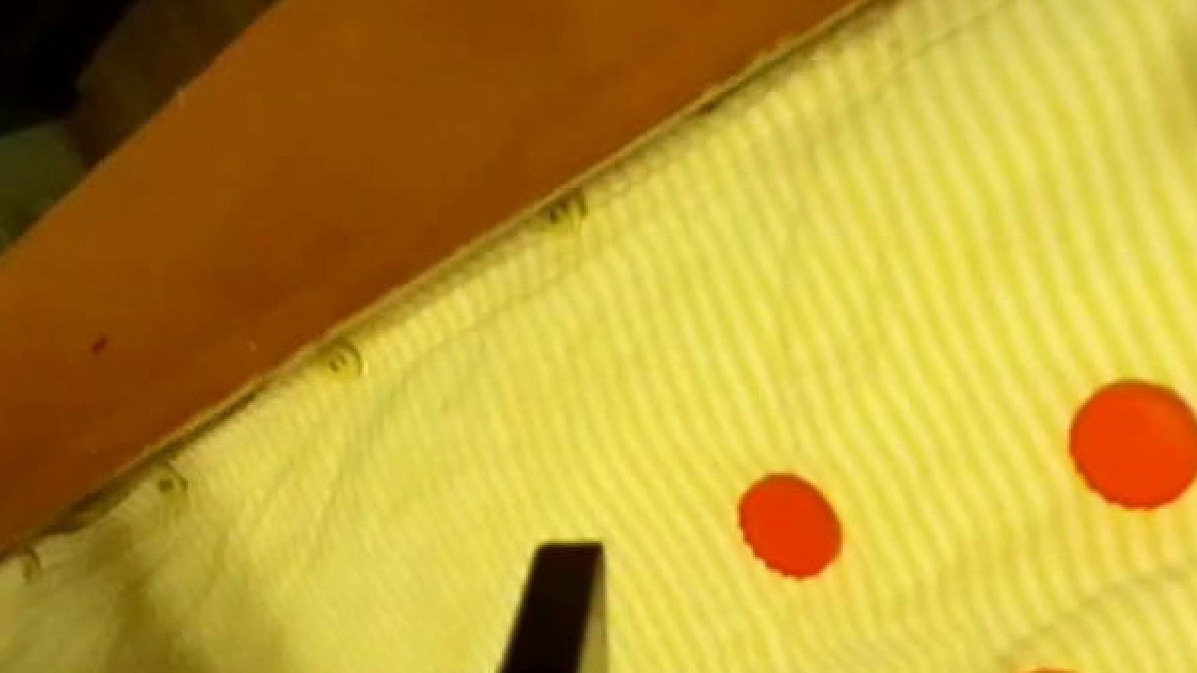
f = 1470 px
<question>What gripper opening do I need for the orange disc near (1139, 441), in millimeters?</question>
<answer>32 millimeters</answer>
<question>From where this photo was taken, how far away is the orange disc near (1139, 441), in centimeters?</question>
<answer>35.7 centimeters</answer>
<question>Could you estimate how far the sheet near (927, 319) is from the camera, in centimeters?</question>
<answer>37.3 centimeters</answer>
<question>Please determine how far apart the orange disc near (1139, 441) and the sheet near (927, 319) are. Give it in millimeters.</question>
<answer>60 millimeters</answer>
